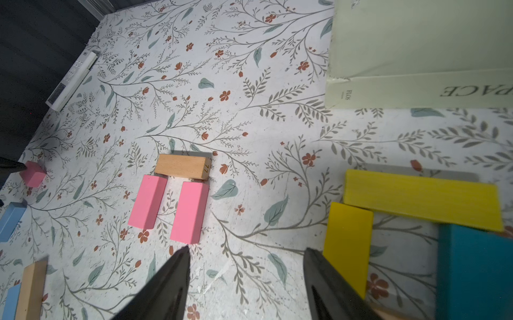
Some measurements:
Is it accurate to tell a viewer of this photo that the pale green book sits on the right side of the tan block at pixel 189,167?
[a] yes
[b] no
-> a
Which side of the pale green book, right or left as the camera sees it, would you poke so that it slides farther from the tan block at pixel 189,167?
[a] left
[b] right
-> a
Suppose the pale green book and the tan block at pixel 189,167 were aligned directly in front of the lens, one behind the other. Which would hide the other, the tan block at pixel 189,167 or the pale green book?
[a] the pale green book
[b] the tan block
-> a
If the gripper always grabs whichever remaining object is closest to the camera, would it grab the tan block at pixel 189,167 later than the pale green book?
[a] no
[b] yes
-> b
